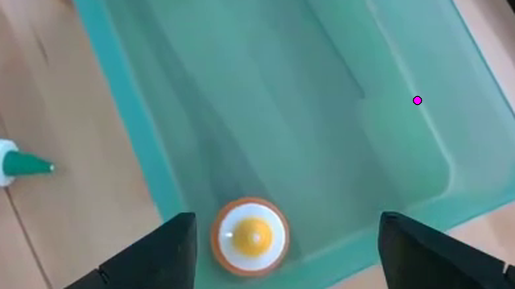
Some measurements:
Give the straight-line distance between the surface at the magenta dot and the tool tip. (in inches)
8 inches
